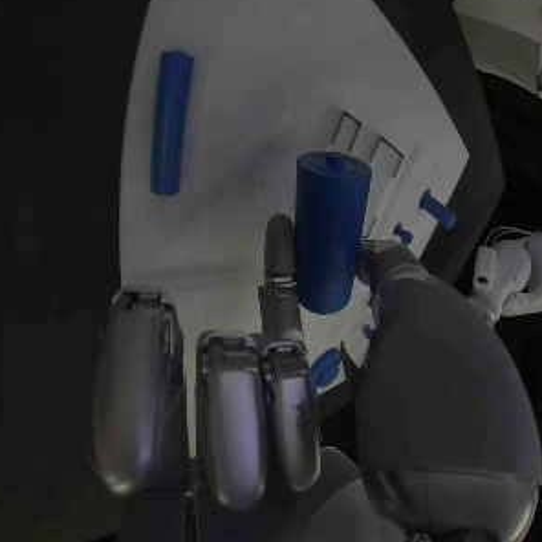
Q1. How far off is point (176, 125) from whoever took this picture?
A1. 101 mm

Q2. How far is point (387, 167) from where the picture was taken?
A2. 175 mm

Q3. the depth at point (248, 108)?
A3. 128 mm

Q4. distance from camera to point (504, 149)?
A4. 799 mm

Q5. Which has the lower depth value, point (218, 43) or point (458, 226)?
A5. Point (218, 43)

